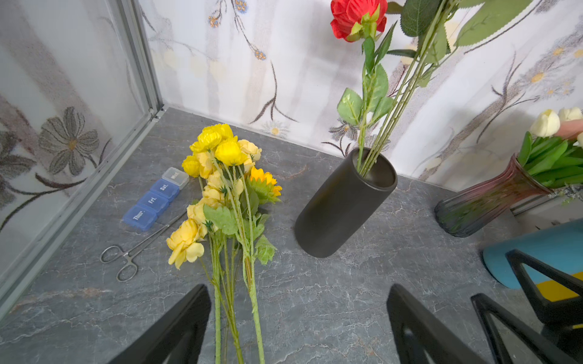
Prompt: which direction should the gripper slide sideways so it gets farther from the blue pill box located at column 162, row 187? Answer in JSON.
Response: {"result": "right"}

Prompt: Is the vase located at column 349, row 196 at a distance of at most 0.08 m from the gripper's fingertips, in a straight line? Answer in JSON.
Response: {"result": false}

